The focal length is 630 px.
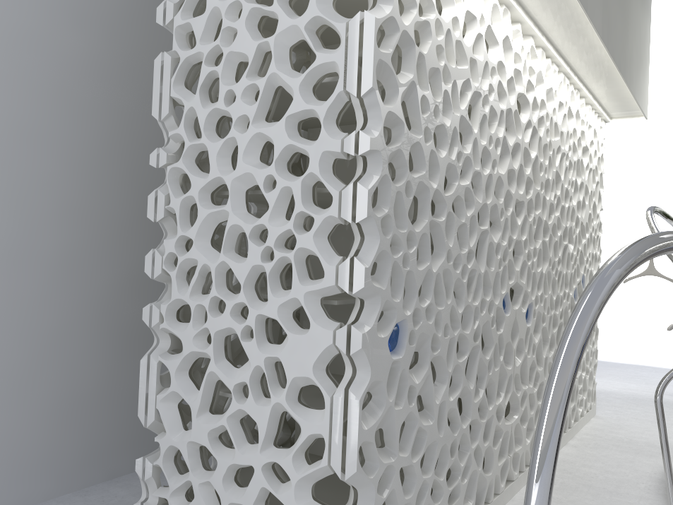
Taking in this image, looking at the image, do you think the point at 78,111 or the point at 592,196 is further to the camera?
the point at 592,196

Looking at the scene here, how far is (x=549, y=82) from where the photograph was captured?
4.74 m

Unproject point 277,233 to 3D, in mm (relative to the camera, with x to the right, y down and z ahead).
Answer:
(-249, -81, 2663)

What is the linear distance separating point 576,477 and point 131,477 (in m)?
3.20

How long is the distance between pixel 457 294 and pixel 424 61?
123cm

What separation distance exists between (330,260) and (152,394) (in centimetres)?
121

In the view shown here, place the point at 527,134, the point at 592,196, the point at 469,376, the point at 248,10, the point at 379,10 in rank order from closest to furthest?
1. the point at 379,10
2. the point at 248,10
3. the point at 469,376
4. the point at 527,134
5. the point at 592,196

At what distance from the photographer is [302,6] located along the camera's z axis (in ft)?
10.2

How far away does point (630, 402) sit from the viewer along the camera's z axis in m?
7.37

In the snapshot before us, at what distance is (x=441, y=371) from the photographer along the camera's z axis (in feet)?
10.4

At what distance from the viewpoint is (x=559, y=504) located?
13.4ft

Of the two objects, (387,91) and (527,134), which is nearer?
(387,91)

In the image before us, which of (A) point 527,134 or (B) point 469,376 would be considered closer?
(B) point 469,376

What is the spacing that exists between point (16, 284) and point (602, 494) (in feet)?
13.2

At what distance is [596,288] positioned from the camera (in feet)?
4.91

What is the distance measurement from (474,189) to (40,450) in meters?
2.99

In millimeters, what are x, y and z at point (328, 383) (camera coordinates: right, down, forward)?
(-32, 530, 2543)

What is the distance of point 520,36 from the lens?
4058 mm

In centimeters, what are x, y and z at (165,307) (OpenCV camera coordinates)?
(-82, 27, 302)

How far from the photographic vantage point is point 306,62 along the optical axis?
4036mm

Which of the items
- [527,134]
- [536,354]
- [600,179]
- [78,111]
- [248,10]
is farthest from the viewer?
[600,179]

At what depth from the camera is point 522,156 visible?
4160 millimetres

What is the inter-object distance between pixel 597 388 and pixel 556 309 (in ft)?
11.8
